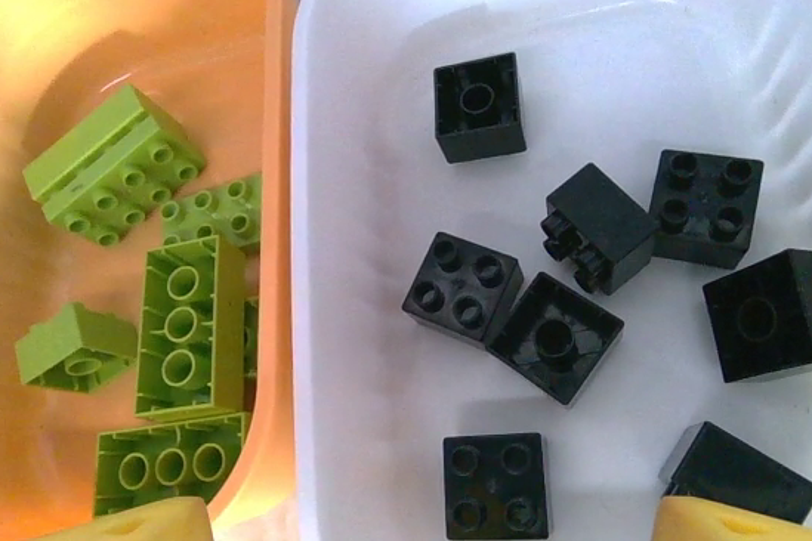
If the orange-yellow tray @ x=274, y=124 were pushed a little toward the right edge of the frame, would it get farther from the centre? no
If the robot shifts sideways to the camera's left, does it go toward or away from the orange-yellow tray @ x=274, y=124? toward
